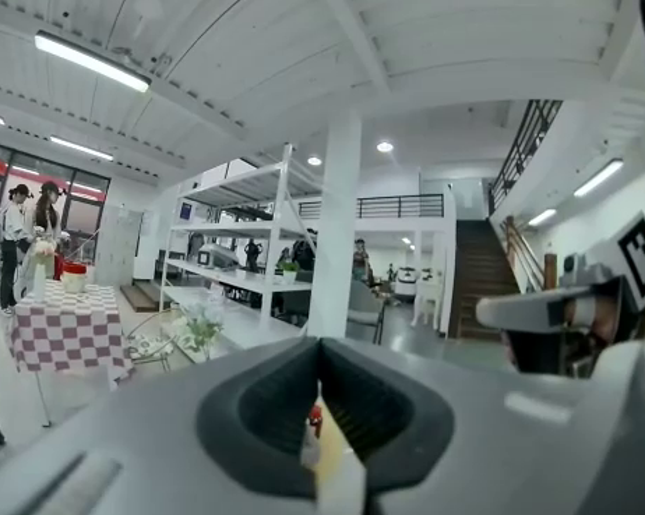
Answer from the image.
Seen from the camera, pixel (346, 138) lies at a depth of 1.63 meters.
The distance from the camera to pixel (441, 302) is 3.14 meters.
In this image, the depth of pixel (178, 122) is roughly 2.20 meters.
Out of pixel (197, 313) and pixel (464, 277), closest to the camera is pixel (197, 313).
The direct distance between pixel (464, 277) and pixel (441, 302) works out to 0.61 meters.
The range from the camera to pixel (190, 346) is 0.63 meters.
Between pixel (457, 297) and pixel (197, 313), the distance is 3.16 meters.
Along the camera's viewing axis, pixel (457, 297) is 2.73 meters out.
